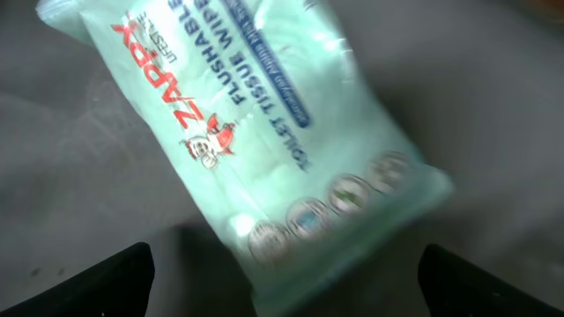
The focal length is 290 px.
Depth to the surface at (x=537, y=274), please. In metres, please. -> 0.152 m
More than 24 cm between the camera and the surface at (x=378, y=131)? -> no
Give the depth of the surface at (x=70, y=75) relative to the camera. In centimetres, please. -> 9.8 cm
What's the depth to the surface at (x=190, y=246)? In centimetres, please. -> 11.2 cm
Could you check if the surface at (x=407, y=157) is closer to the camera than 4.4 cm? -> no
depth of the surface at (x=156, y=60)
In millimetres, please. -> 82 mm
